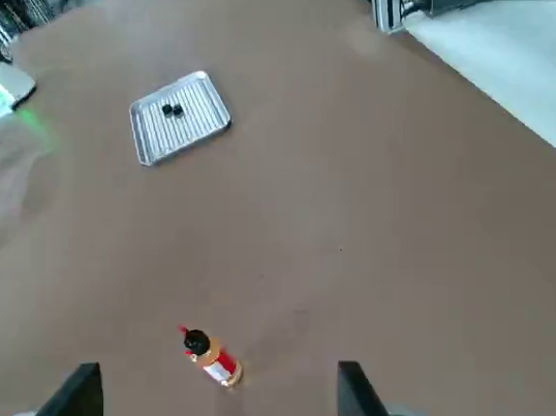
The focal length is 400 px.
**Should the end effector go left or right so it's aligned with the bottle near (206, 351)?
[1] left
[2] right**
[1]

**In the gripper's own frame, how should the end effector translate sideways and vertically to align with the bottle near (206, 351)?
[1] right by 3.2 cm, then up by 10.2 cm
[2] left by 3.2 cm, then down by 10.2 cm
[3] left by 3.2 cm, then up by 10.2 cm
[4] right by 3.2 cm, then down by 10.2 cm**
[2]

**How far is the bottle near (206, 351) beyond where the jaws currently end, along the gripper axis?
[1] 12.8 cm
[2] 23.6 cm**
[2]

